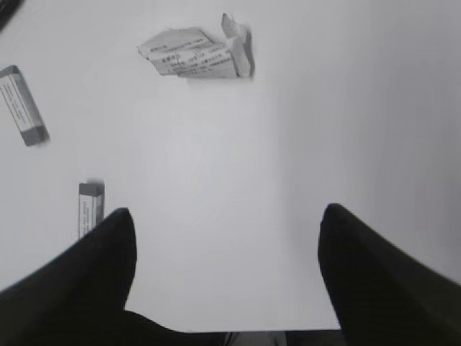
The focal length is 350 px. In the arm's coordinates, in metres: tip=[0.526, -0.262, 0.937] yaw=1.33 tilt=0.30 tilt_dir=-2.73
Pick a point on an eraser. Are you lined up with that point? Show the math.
Eraser: at (16, 96)
Spot straight below the gripper: (262, 153)
Offset right in the image ≈ -0.198 m
Offset up in the image ≈ 0.042 m
Image right, in the arm's axes = (cos(yaw), sin(yaw)) = (cos(1.33), sin(1.33)) = (0.238, 0.971)
Image up, in the arm's axes = (-sin(yaw), cos(yaw)) = (-0.971, 0.238)
Move = offset right × image right + offset up × image up = -0.198 × (0.238, 0.971) + 0.042 × (-0.971, 0.238) = (-0.088, -0.182) m
Goal = tip + move = (0.526, -0.262) + (-0.088, -0.182) = (0.438, -0.444) m
Length of the move = √((-0.088)² + (-0.182)²) = 0.202 m
Lined up (within 0.02 m)? 0.202 ≥ 0.02, so no
